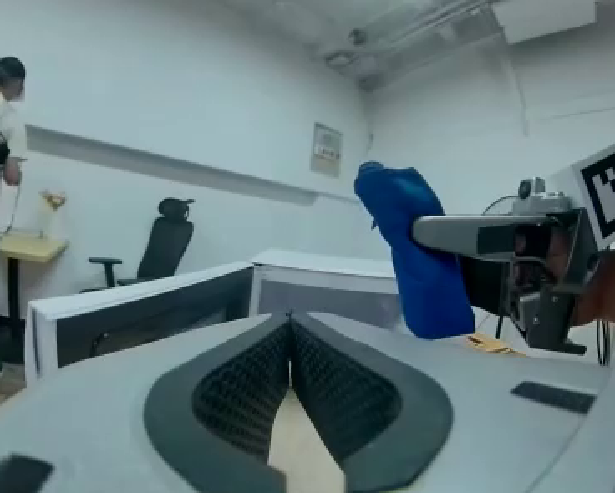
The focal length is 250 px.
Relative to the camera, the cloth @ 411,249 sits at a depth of 0.198 meters.
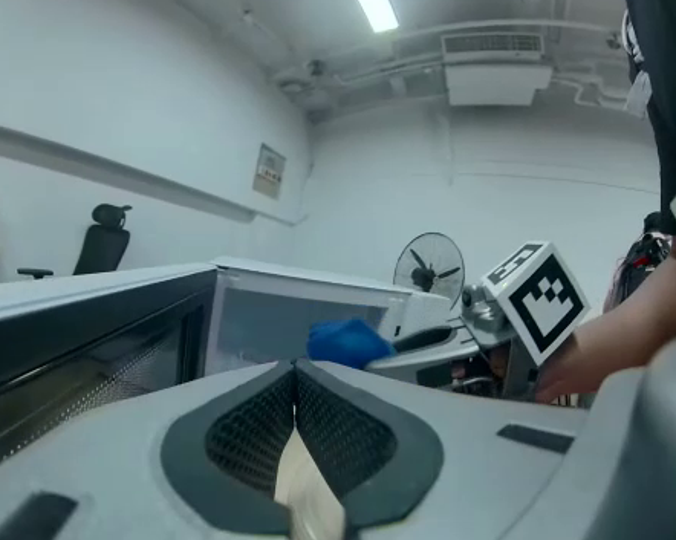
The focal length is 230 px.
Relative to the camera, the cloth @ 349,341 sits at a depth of 0.208 meters.
